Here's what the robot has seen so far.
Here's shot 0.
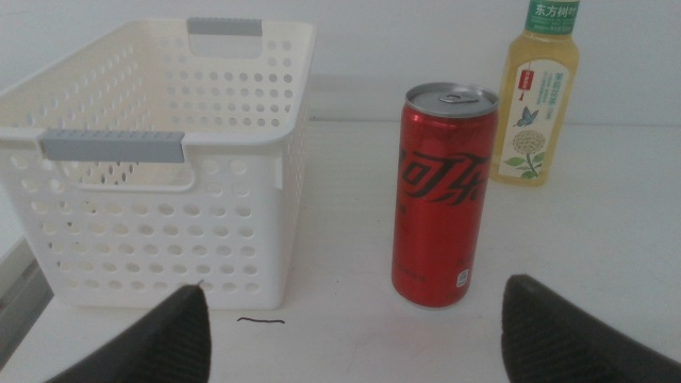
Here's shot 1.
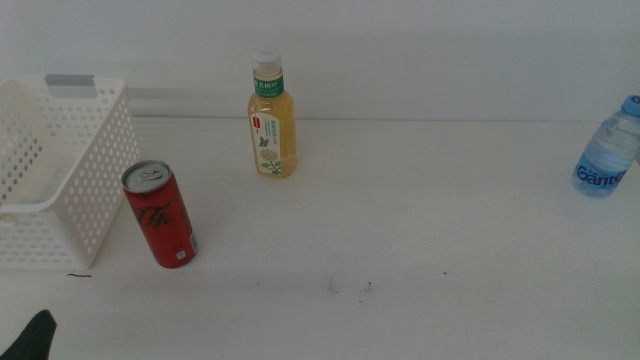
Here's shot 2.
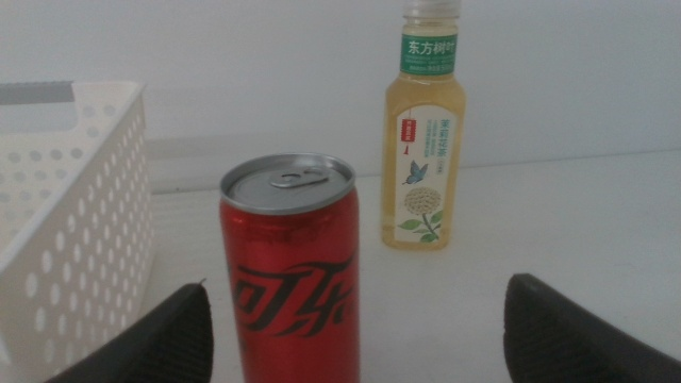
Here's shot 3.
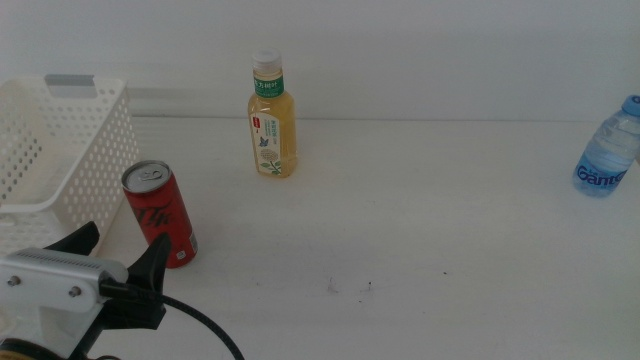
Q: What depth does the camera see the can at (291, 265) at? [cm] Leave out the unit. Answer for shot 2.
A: 17.4
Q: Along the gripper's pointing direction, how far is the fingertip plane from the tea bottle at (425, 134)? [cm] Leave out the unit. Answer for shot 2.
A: 23.9
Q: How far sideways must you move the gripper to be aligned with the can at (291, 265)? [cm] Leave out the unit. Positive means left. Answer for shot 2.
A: +2.1
